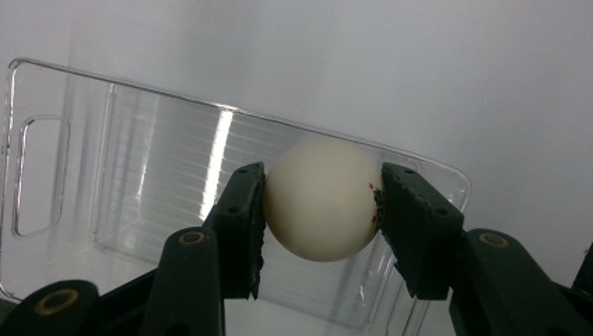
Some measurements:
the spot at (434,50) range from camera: 20.9 cm
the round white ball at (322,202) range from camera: 7.7 cm
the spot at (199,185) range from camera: 25.2 cm
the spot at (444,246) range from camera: 6.3 cm
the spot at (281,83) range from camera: 22.9 cm
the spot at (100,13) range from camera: 23.9 cm
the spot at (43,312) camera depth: 4.6 cm
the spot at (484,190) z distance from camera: 22.3 cm
